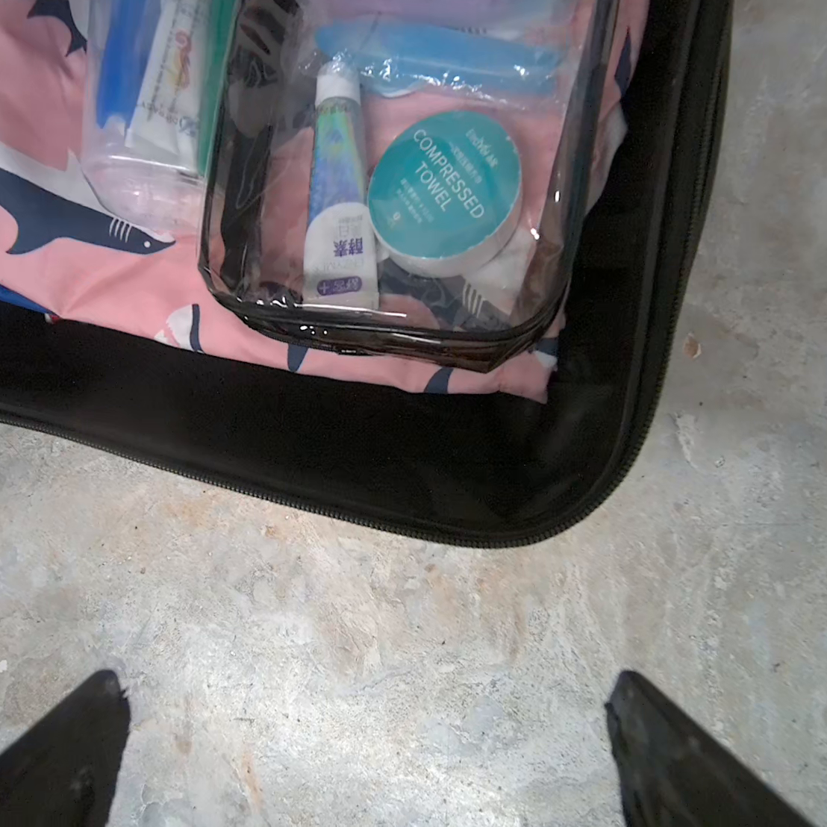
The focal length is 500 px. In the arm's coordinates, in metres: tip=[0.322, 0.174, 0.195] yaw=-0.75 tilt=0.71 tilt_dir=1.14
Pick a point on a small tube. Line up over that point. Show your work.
Small tube: at (338, 217)
Spot straight below the gripper: (439, 582)
Offset right in the picture ~ -0.030 m
Offset up in the picture ~ 0.152 m
Picture right, in the arm's axes = (cos(yaw), sin(yaw)) = (cos(-0.75), sin(-0.75)) = (0.732, -0.682)
Picture up, in the arm's axes = (-sin(yaw), cos(yaw)) = (0.682, 0.732)
Move = offset right * picture right + offset up * picture up = -0.030 * (0.732, -0.682) + 0.152 * (0.682, 0.732) = (0.082, 0.132) m
Target = tip + move = (0.322, 0.174) + (0.082, 0.132) = (0.404, 0.306) m
Length of the move = sqrt(0.082**2 + 0.132**2) = 0.155 m
Lined up already (within 0.02 m)? 0.155 >= 0.02, so no
